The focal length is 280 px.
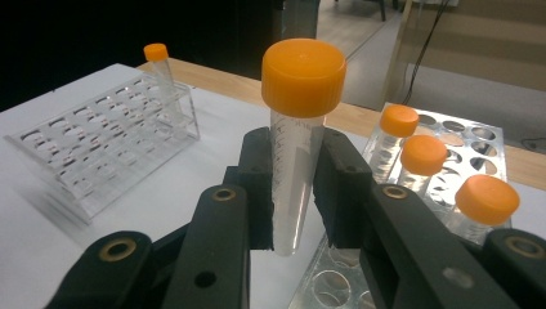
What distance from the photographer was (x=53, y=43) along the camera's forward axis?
865mm

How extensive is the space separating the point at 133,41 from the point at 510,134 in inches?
75.08

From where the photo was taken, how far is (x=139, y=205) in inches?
11.04

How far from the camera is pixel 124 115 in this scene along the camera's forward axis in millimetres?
280

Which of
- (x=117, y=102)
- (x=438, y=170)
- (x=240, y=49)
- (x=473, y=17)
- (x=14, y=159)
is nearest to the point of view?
(x=438, y=170)

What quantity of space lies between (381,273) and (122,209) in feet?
0.892

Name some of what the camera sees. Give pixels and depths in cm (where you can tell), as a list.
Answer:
- clear rack (97,146)
- capped tube (296,148): 7.6 cm
- metal rack (475,138): 23.7 cm

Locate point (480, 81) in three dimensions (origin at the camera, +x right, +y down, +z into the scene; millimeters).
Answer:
(1442, -503, 1923)

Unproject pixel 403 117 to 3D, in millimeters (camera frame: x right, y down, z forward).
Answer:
(78, -22, 166)

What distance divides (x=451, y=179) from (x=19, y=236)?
36.9 cm

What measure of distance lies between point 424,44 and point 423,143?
1.350m

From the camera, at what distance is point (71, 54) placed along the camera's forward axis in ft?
3.035

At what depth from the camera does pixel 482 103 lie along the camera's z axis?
171.7 cm

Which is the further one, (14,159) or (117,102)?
(14,159)

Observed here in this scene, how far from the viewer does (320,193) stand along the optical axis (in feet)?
0.300

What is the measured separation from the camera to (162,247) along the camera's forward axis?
0.222 ft

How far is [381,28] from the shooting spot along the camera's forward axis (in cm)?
281.0

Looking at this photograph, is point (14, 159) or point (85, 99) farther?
point (85, 99)
